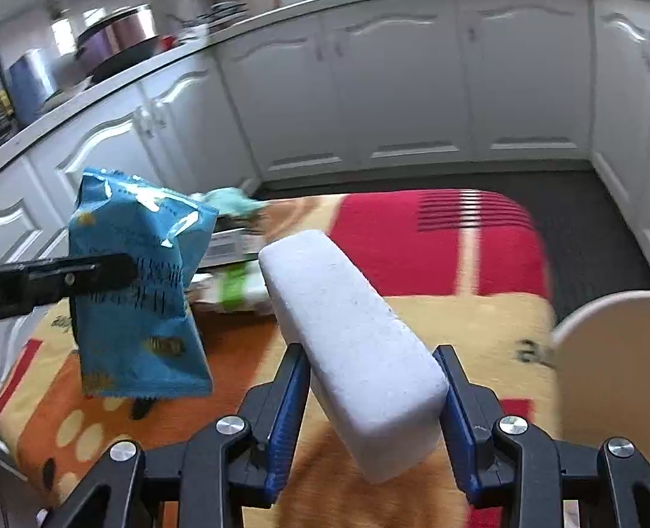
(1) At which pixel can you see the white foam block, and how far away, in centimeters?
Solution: x=353, y=334, 10.2 centimeters
